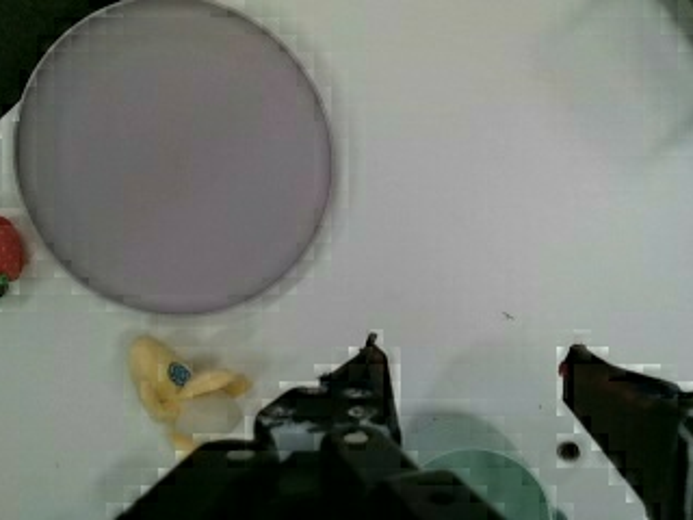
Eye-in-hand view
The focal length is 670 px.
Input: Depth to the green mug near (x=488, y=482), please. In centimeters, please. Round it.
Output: about 52 centimeters
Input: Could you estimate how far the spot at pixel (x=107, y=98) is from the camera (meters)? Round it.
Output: about 0.51 meters
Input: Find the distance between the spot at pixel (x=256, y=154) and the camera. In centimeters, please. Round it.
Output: about 53 centimeters
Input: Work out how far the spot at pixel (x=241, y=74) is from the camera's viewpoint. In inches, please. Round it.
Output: about 21 inches
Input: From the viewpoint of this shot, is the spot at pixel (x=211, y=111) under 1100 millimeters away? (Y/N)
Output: Y
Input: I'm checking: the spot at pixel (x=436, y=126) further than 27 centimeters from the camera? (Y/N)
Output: Y
